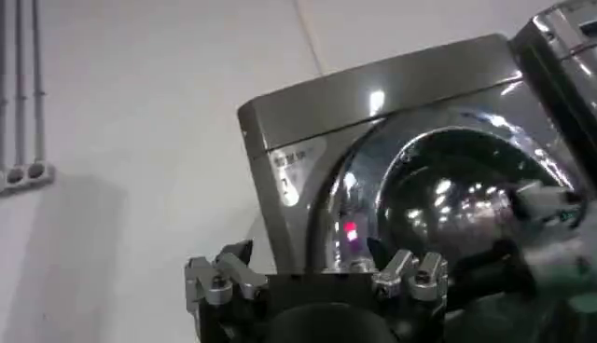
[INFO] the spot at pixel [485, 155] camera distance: 0.63m
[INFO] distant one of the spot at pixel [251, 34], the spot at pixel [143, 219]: the spot at pixel [251, 34]
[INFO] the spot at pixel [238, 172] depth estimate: 1.48m
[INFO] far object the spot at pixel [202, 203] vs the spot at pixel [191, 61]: the spot at pixel [191, 61]
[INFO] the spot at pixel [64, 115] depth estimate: 1.58m
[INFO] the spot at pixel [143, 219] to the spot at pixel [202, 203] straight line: 0.28m
